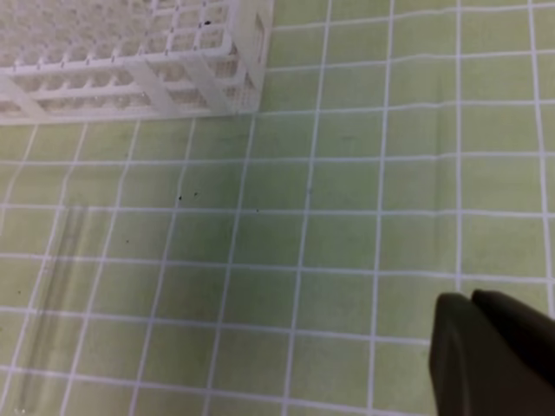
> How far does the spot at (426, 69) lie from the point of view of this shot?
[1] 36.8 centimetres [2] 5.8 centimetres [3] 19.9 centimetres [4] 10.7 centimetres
[1]
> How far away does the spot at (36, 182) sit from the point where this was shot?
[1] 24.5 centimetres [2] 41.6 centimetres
[2]
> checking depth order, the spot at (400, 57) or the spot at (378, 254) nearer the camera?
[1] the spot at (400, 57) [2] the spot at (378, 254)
[2]
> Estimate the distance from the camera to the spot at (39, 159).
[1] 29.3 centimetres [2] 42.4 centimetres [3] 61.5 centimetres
[2]
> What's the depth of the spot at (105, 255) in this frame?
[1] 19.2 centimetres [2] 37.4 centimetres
[2]
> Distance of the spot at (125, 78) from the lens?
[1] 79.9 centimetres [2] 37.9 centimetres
[2]
